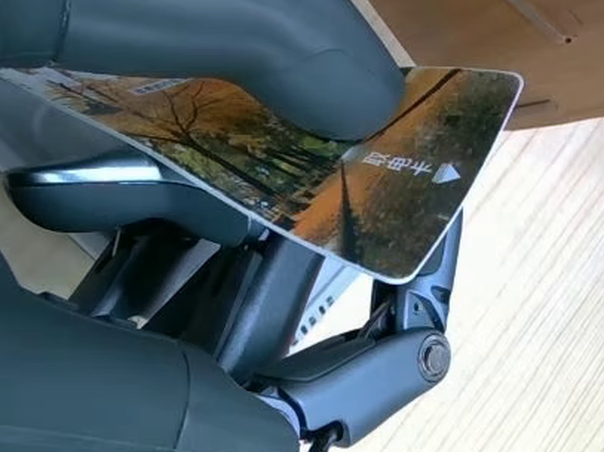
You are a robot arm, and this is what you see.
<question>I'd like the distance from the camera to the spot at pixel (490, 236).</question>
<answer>24 centimetres.</answer>
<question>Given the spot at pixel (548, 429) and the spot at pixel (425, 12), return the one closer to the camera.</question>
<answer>The spot at pixel (425, 12).</answer>
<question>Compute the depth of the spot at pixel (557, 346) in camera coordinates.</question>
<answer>26 centimetres.</answer>
